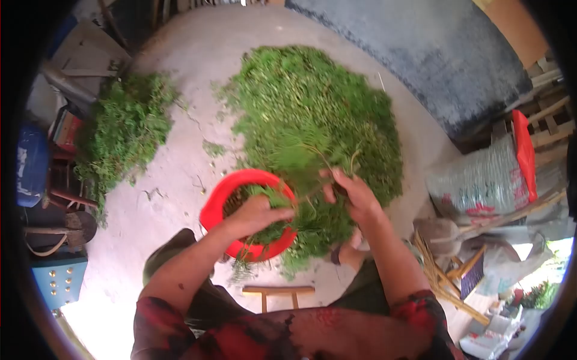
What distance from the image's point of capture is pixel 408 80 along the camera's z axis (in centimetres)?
106.1

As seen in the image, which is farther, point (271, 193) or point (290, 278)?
point (290, 278)

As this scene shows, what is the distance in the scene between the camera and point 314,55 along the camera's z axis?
3.122 feet

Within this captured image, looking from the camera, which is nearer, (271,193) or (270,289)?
(271,193)

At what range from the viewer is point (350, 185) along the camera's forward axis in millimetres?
342

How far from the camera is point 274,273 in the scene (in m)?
0.715

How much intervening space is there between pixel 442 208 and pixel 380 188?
45.6 cm

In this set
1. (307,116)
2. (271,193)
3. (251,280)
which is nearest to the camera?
(271,193)

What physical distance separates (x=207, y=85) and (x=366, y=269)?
3.614 ft

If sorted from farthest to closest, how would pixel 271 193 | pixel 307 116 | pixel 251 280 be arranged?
pixel 307 116 → pixel 251 280 → pixel 271 193

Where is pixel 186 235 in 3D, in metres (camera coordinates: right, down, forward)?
(-0.304, 0.156, 0.411)

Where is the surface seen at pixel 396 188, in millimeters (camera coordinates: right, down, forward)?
(528, 61, 911)

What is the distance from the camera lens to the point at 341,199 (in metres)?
0.369

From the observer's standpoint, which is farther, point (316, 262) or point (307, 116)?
point (307, 116)

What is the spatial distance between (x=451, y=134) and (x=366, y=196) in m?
1.408

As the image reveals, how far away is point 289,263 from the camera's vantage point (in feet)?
2.413

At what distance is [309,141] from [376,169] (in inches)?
24.49

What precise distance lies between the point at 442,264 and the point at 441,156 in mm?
780

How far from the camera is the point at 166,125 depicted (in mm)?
743

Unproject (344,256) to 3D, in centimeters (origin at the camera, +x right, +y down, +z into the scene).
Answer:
(18.0, 32.3, 68.6)

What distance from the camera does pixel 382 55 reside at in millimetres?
1070

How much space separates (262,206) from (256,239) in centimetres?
7.2

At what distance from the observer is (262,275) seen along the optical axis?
70.7cm
